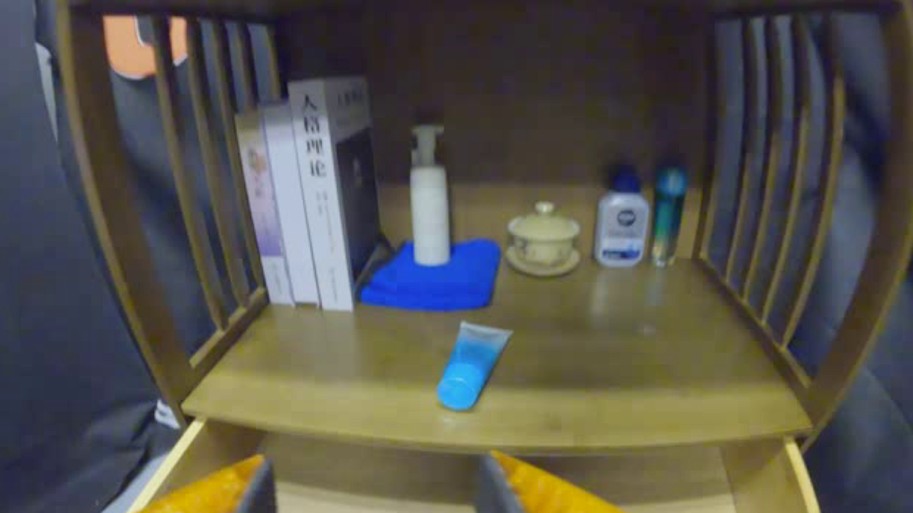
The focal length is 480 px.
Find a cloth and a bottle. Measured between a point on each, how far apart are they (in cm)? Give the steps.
Cloth: at (449, 287), depth ~ 50.0 cm
Bottle: at (625, 206), depth ~ 49.4 cm
Gap across the image ~ 23.5 cm
Depth gap = 50.0 - 49.4 = 0.6 cm
Total distance = sqrt(gap across the image**2 + depth gap**2) = sqrt(23.5**2 + 0.6**2) = 23.5 cm
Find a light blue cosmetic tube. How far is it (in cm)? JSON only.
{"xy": [481, 341], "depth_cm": 40.2}
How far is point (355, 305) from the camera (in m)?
0.509
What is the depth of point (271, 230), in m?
0.484
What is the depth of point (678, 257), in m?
0.539
